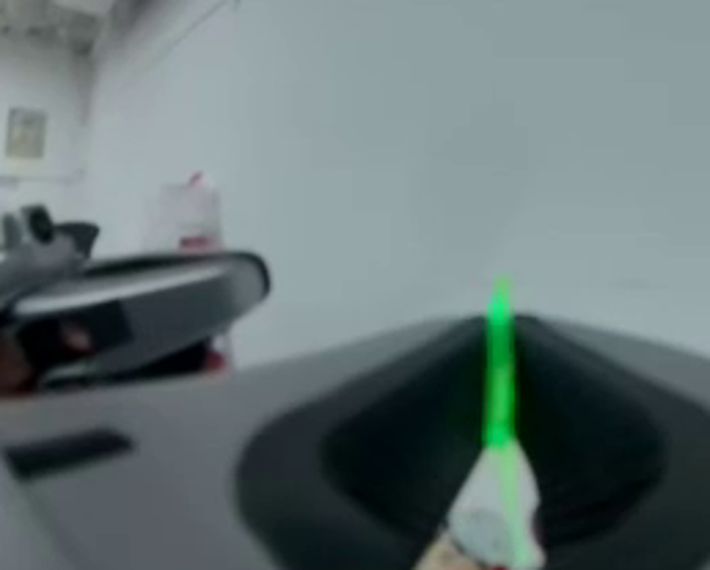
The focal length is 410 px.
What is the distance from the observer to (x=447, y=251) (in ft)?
2.936

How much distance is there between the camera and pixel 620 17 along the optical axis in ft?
1.651

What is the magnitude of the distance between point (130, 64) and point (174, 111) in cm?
130.1

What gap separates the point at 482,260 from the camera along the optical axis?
2.727 ft

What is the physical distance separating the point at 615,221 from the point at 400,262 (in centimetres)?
51.0

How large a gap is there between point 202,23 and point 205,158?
2.262 ft

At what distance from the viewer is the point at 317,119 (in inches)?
45.66

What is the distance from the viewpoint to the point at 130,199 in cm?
278.0

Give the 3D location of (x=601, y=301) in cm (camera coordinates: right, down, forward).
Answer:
(41.6, 5.4, 66.7)

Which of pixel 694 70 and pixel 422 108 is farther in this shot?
pixel 422 108

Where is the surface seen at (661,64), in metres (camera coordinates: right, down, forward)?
(0.488, -0.328, 0.478)

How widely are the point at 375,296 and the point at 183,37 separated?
185.2 centimetres

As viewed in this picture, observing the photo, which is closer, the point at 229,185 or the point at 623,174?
the point at 623,174

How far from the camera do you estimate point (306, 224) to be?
1.260m

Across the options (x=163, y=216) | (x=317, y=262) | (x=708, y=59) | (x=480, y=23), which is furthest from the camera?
(x=163, y=216)

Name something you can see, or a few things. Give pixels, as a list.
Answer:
- stick [499,375]

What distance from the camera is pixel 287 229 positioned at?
1343mm

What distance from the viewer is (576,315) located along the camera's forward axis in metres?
0.708
